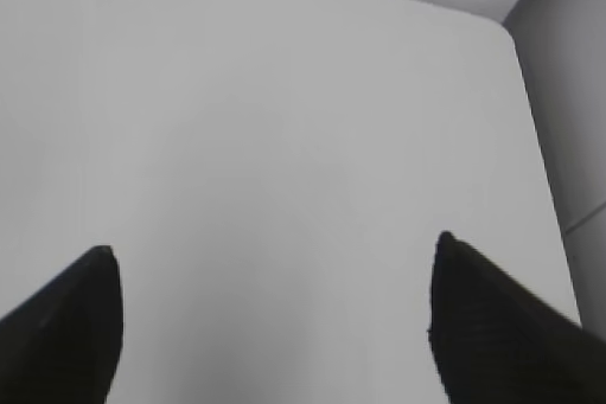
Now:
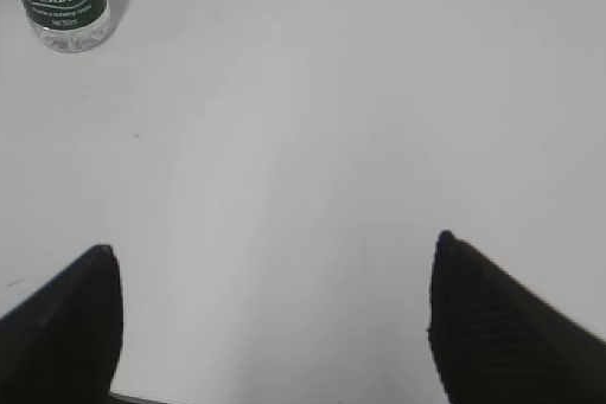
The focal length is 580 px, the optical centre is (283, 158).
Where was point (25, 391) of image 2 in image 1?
on the gripper
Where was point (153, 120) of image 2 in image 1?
out of view
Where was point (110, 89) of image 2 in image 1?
out of view
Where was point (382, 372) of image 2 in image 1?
out of view
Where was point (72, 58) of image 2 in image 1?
out of view
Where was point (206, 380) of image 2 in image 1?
out of view
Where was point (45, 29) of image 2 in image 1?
out of view
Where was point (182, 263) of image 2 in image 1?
out of view
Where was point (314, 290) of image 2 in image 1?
out of view
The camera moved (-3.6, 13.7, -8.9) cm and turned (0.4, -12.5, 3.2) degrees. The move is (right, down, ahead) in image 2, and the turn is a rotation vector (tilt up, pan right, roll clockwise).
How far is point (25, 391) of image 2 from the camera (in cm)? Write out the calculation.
Same point in image 1: it moves with the camera, so can't triangulate
Estimated depth ~ 7.7 cm
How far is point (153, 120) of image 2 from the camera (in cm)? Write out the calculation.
Same point in image 1: out of view, so can't triangulate
Estimated depth ~ 41.8 cm
